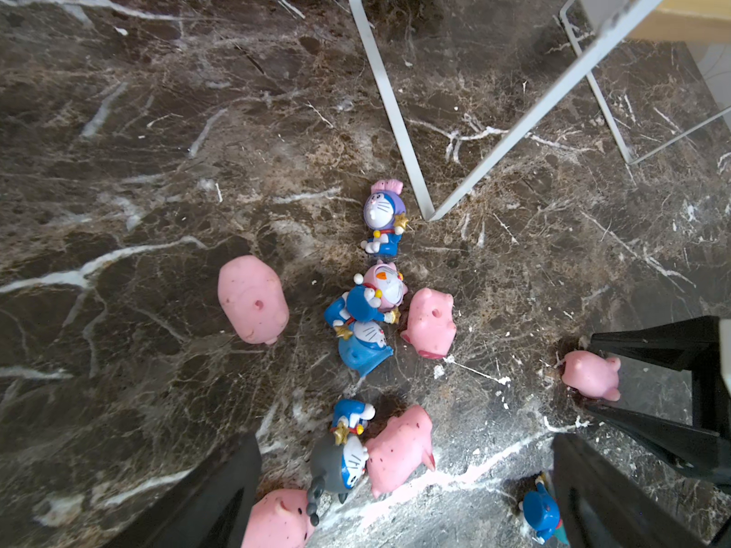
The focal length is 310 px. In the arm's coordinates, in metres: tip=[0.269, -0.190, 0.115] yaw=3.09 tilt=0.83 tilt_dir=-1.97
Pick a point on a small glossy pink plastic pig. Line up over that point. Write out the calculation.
Small glossy pink plastic pig: pixel (591, 371)
Where the gripper would land: (350, 414)
Offset right in the image ≈ 0.187 m
Offset up in the image ≈ 0.021 m
Image right, in the arm's axes = (cos(yaw), sin(yaw)) = (cos(3.09), sin(3.09)) = (-0.999, 0.052)
Image up, in the arm's axes = (-sin(yaw), cos(yaw)) = (-0.052, -0.999)
Move = offset right × image right + offset up × image up = 0.187 × (-0.999, 0.052) + 0.021 × (-0.052, -0.999) = (-0.188, -0.011) m
New position = tip + move = (0.269, -0.190) + (-0.188, -0.011) = (0.081, -0.201) m
Length of the move = √((-0.188)² + (-0.011)²) = 0.188 m
Lined up to begin with (within 0.02 m)? 0.188 ≥ 0.02, so no
